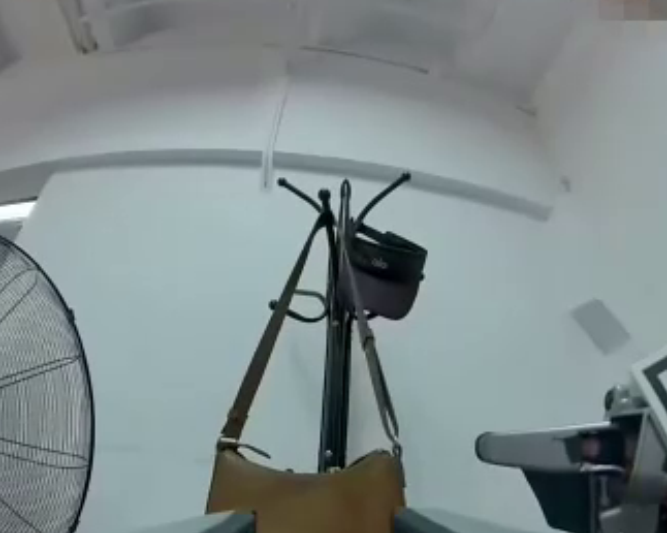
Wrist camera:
i need the depth for point 540,370
0.94 metres from the camera.
Quick one: depth of point 238,91?
It's roughly 1.56 metres from the lens.
Using depth, how far is point 540,370 from point 238,91?
1.83 metres
